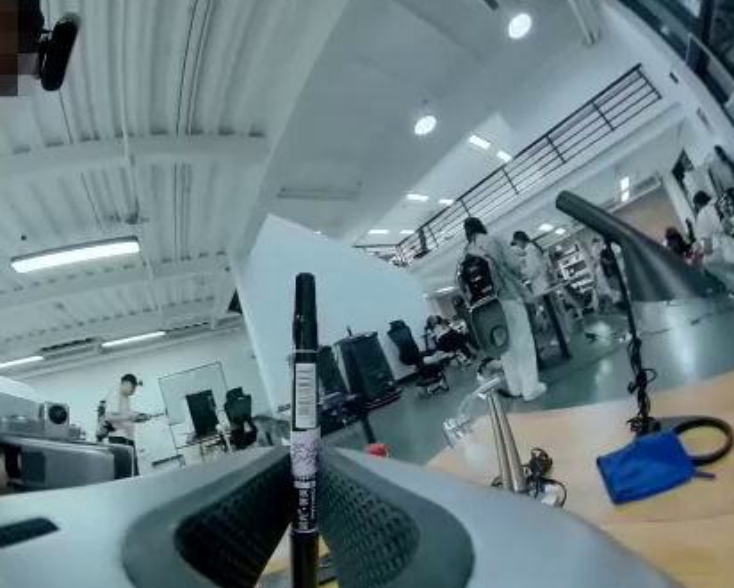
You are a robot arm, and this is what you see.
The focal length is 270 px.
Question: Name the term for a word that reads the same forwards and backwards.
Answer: Such a word is called a palindrome.

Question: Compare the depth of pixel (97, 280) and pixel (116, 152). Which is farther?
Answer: pixel (97, 280)

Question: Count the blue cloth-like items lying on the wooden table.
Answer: There is one blue cloth-like item on the table.

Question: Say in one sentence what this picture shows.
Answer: A gripper holds a black marker upright in front of a wooden table, with people working in a large, bright indoor space behind it.

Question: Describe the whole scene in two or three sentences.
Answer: The view is a tilted, wide-angle look at a spacious workshop or lab with a white ceiling, bright lights and a railing along an upper level. In the foreground, a gripper with dark textured pads pinches a pen-like object above a wooden table holding a blue item and some black cables. Several people stand or sit in the background near office chairs and equipment.

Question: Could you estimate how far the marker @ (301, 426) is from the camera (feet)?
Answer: 0.3 ft

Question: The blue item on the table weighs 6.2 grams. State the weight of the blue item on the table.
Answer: The blue item weighs 6.2 grams.

